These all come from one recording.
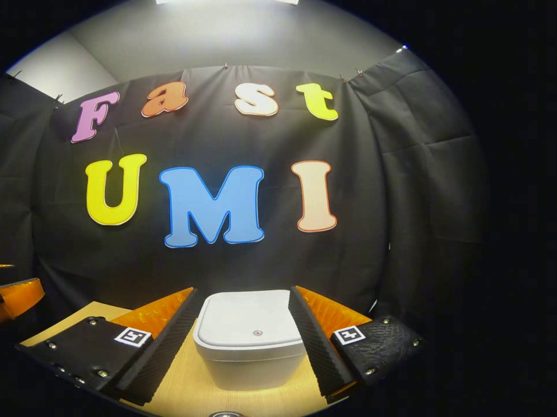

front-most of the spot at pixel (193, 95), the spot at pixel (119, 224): The spot at pixel (119, 224)
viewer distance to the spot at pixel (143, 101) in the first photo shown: 48.3 cm
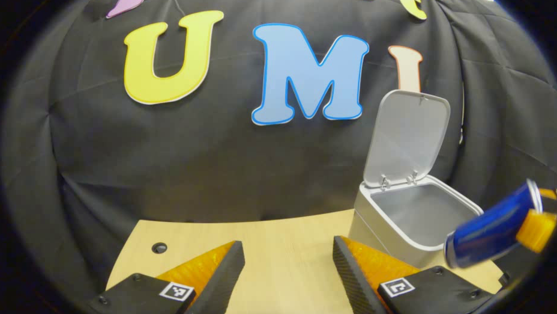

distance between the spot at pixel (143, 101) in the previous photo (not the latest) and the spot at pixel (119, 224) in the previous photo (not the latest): 57.7 cm
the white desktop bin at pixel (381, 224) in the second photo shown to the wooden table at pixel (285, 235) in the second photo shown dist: 43.2 cm
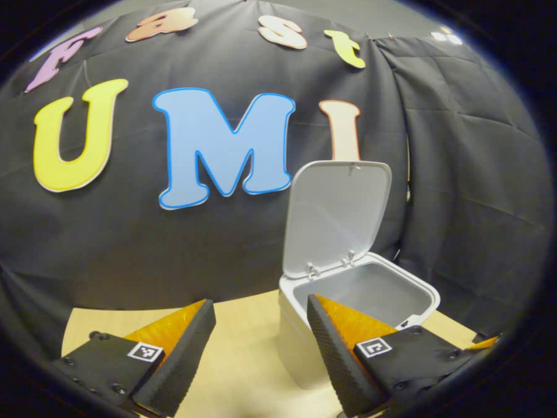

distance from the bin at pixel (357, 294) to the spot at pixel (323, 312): 28.9 cm
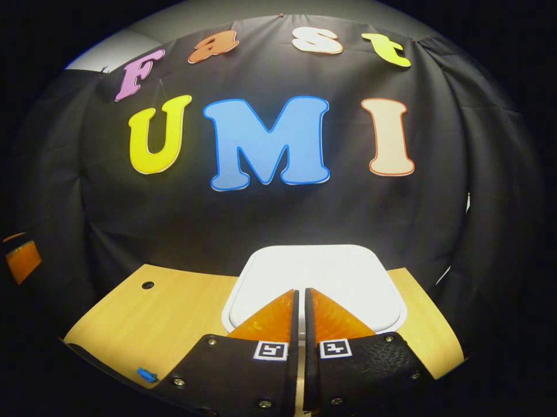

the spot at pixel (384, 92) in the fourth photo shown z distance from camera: 39.7 cm
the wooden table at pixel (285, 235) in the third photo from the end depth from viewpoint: 61.8 cm
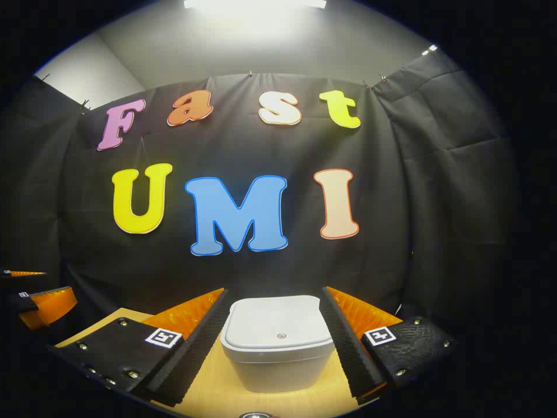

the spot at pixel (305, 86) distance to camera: 70.4 cm
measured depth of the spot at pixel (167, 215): 56.1 cm
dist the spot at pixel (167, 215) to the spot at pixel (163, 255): 16.3 cm
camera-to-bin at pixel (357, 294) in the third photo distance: 34.9 cm
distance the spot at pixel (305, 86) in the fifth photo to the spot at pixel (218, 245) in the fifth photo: 87.8 cm
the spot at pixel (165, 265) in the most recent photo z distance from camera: 54.9 cm
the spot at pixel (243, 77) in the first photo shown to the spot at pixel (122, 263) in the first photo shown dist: 100.5 cm
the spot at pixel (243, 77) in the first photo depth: 63.2 cm
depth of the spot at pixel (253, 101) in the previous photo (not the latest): 43.6 cm
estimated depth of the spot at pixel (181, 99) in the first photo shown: 54.6 cm
